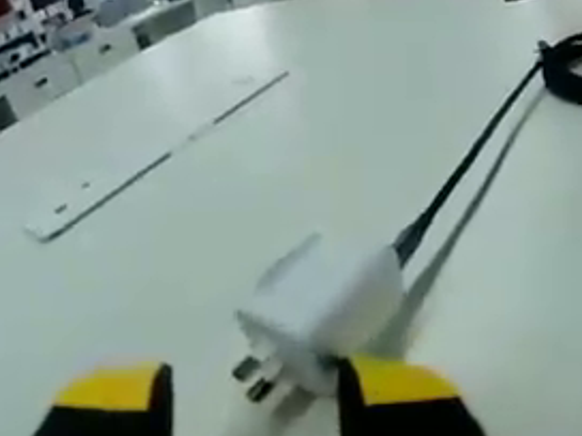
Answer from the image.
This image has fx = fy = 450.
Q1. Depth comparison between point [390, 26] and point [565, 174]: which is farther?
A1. Point [390, 26].

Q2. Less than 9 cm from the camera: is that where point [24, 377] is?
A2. Nope.

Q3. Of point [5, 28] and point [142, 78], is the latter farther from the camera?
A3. Nope.

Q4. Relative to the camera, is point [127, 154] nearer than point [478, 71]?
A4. Nope.

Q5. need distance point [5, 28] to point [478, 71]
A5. 623.2 cm.

